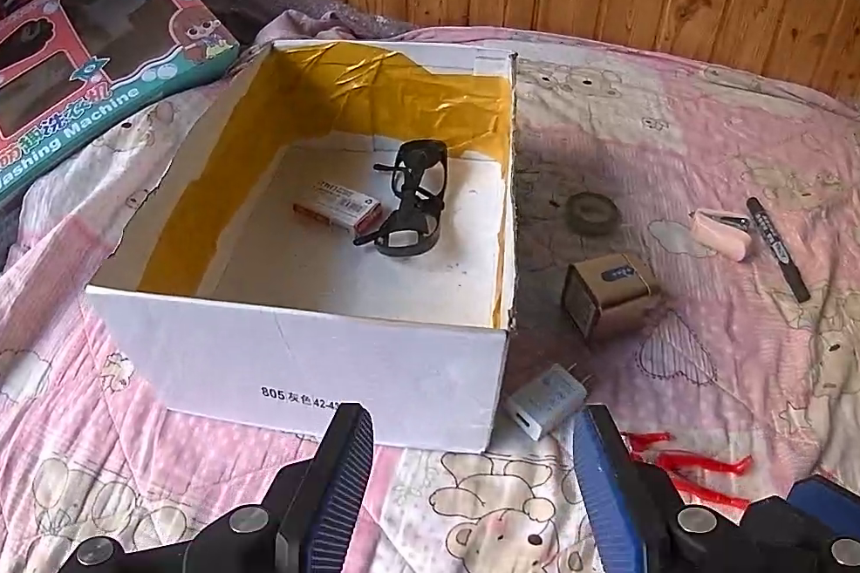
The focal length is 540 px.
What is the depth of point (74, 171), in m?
0.429
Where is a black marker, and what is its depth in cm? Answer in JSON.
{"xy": [779, 248], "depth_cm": 44.5}
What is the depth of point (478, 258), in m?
0.426
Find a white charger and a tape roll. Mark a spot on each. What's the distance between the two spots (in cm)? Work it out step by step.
White charger: pixel (544, 402), depth: about 32.2 cm
Tape roll: pixel (593, 212), depth: about 46.9 cm
Difference across the image: about 15.0 cm
Depth difference = 46.9 - 32.2 = 14.7 cm
Straight-line distance = sqrt(difference across the image^2 + depth difference^2) = sqrt(15.0^2 + 14.7^2) = 21.0 cm
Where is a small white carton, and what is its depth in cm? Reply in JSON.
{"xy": [337, 204], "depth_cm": 43.9}
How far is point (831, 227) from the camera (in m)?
0.484
